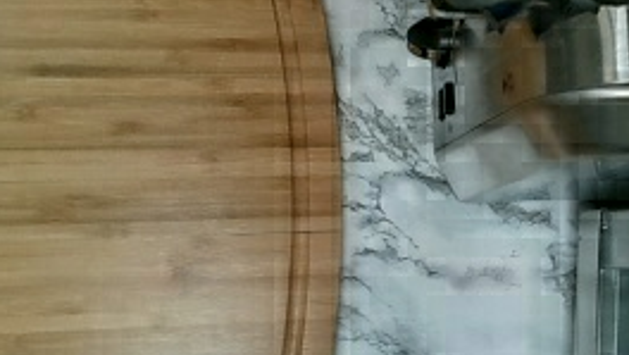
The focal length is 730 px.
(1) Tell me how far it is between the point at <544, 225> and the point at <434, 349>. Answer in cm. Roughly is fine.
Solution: Around 9 centimeters
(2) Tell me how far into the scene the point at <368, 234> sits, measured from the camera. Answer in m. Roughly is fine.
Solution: Around 0.40 meters
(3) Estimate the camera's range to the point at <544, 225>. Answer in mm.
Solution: Around 406 millimeters
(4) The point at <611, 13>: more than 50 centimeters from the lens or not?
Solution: No
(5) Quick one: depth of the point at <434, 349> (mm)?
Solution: Around 397 millimeters
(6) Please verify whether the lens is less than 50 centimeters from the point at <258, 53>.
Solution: Yes
